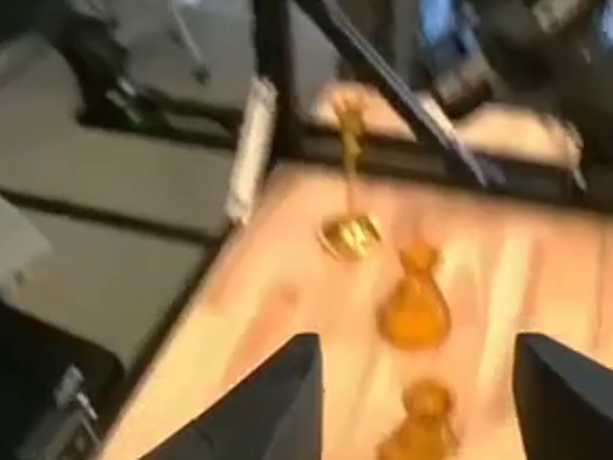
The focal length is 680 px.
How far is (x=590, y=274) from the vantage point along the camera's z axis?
67.0 cm

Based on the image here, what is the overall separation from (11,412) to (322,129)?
48.2cm

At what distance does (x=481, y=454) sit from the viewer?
370 mm

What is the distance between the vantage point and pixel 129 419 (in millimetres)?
574

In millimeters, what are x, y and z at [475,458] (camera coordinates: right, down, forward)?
(95, 128, 369)

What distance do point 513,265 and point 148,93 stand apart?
0.540 meters

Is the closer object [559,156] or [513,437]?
[513,437]

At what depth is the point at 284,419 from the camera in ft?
0.247

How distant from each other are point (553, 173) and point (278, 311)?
0.366 m

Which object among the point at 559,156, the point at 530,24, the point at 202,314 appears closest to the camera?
the point at 530,24

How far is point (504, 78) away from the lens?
393 millimetres

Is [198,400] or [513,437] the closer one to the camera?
[513,437]

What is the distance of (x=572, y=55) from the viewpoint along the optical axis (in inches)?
14.63

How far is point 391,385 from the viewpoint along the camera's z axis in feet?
1.907

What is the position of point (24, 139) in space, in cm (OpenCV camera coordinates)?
(-91.4, -29.2, 233.0)

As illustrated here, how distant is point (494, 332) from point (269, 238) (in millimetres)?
261

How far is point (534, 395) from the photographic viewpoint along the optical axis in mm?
94

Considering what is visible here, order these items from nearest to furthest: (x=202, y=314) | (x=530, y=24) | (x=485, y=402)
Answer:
(x=530, y=24)
(x=485, y=402)
(x=202, y=314)

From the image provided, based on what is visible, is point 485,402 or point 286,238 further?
point 286,238

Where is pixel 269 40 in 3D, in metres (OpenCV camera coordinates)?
(-0.038, -0.205, 0.757)

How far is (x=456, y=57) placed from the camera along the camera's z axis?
0.395 metres

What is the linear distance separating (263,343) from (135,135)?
418mm

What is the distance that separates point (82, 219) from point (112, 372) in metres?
1.455
